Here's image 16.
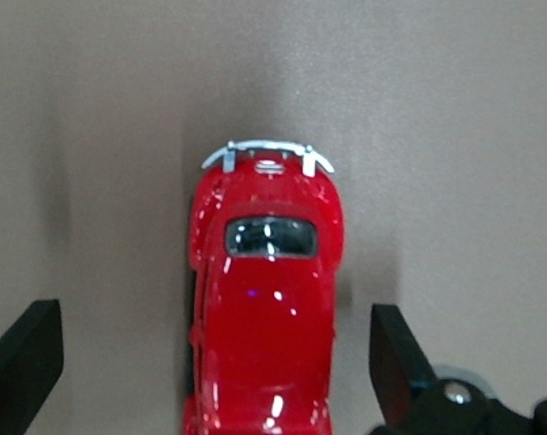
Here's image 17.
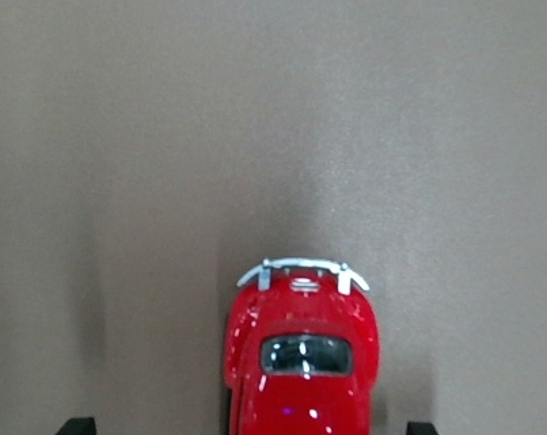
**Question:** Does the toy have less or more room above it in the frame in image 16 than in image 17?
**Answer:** Less.

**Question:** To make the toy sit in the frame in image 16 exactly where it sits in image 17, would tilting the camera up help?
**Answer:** Yes.

